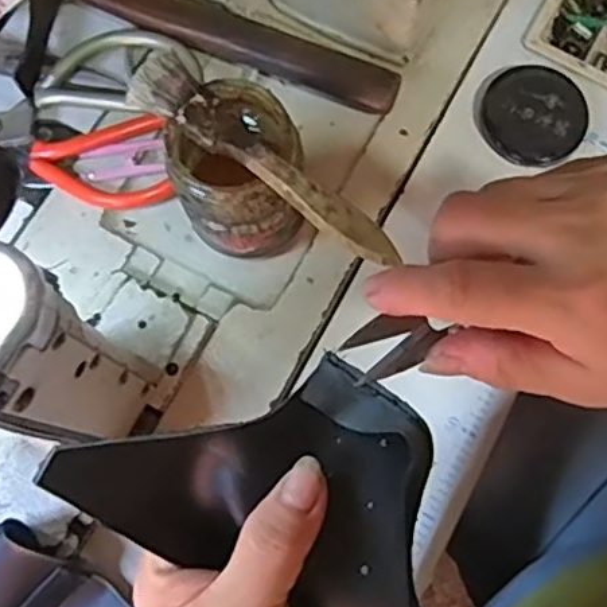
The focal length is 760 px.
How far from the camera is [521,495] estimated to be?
49.1 cm

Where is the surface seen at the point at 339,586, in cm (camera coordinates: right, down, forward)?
(1.3, 9.1, 25.2)

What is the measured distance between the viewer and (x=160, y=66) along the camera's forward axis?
0.35m

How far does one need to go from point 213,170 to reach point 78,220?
0.424ft

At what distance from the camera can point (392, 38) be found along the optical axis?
449 millimetres

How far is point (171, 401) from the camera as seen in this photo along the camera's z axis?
16.47 inches

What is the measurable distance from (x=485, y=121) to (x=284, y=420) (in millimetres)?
273

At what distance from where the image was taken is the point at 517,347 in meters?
0.24

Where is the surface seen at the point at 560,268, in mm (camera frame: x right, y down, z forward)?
(77, -11, 221)

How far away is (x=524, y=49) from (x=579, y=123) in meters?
0.06

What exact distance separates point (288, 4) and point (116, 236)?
0.587 ft

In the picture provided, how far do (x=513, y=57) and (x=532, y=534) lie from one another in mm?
311

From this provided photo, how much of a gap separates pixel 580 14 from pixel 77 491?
0.43 m

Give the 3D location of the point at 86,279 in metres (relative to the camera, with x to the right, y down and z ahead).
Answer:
(-0.120, -0.015, 0.441)

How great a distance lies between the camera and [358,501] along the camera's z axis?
0.26 metres

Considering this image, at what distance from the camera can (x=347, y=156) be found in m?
0.46

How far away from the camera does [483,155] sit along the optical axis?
0.45 meters

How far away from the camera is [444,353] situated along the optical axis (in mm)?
252
